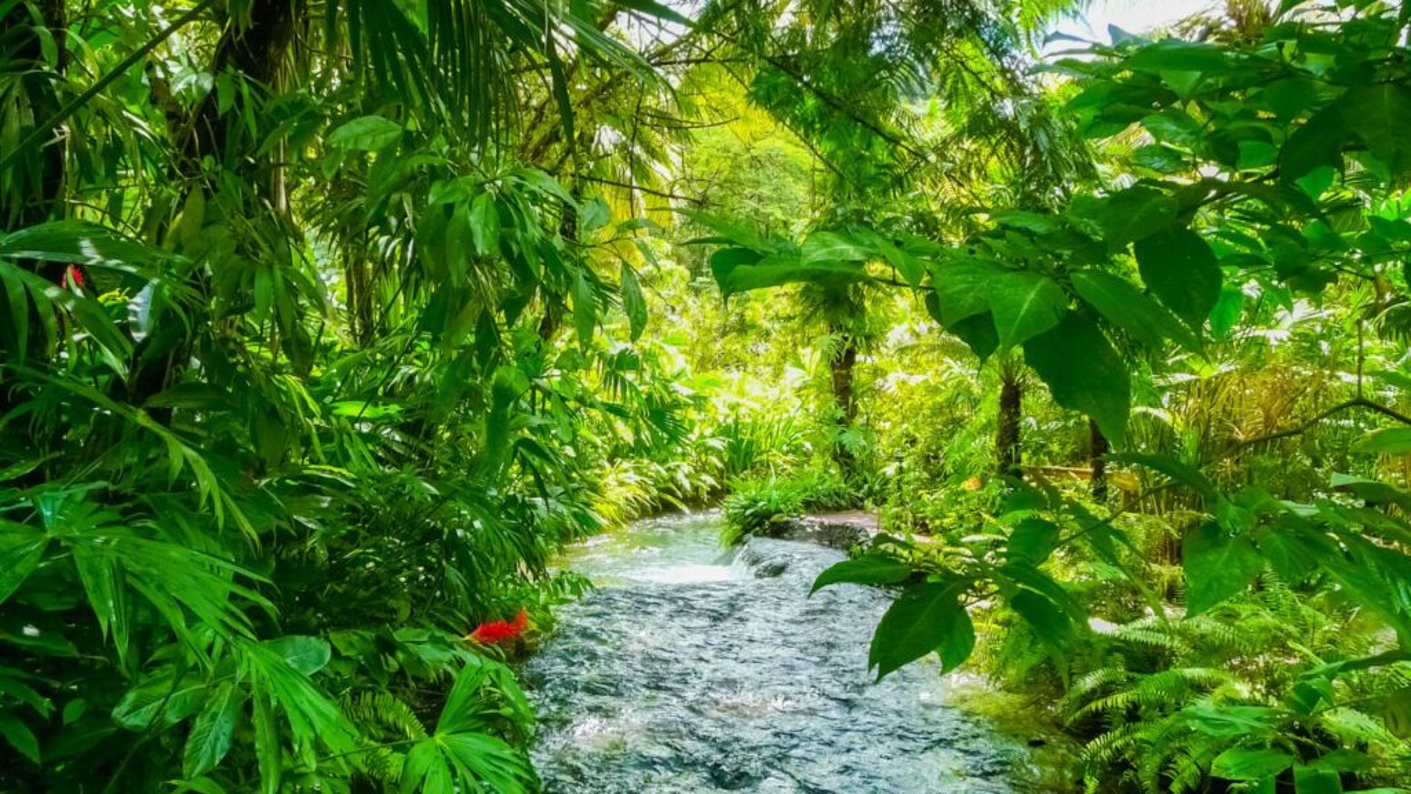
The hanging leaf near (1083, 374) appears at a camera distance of 111.7 cm.
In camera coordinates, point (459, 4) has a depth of 175.2 cm.
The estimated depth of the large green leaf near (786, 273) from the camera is 117.7 cm.
